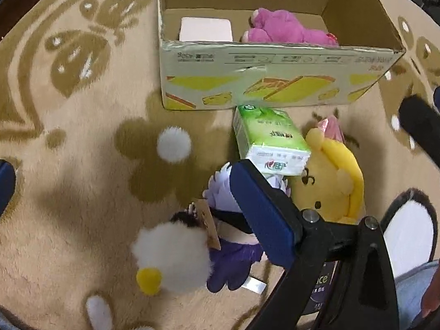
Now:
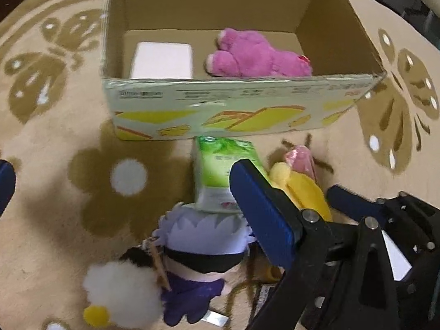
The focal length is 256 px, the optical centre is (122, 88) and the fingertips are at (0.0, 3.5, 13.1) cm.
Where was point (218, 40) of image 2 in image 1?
[252, 19]
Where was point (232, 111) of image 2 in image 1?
[272, 78]
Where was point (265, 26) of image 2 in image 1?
[294, 7]
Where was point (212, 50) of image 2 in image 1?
[247, 28]
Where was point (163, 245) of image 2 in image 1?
[211, 206]
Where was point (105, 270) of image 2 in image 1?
[156, 232]
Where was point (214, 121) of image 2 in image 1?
[254, 89]
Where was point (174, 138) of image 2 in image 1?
[216, 107]
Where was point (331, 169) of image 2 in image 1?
[357, 144]
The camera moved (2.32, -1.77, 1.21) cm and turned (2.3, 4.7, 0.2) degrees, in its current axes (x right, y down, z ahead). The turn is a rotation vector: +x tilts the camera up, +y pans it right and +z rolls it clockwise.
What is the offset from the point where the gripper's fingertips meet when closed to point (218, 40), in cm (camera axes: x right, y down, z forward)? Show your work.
Match in image 1: (252, 19)
Lens distortion: too large to triangulate
Depth: about 27.4 cm
Right of the camera: about 10.9 cm
Down from the camera: about -5.5 cm
Offset = (right, down, depth) - fingertips = (10.9, -5.5, 27.4) - (0.0, 3.5, 13.1) = (10.9, -9.0, 14.3) cm
Between the fingers? no
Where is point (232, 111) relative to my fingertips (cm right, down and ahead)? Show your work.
Match in image 1: (272, 78)
Lens distortion: too large to triangulate
Depth: about 17.7 cm
Right of the camera: about 8.1 cm
Down from the camera: about 1.7 cm
Offset = (right, down, depth) - fingertips = (8.1, 1.7, 17.7) - (0.0, 3.5, 13.1) = (8.1, -1.8, 4.6) cm
Between the fingers? no
